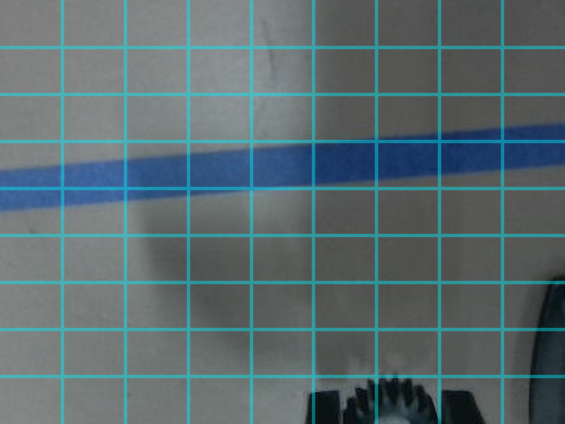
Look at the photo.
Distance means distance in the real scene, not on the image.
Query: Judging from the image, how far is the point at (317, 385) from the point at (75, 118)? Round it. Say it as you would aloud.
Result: nine centimetres
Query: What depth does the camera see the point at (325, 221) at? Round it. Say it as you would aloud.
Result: sixteen centimetres
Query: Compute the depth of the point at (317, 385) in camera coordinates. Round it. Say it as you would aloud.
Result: seventeen centimetres
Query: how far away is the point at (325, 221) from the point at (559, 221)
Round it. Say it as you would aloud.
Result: six centimetres
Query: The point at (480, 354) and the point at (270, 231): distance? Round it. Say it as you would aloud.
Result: six centimetres
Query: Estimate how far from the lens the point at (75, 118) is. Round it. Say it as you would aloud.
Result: fifteen centimetres
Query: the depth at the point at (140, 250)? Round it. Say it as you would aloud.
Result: sixteen centimetres
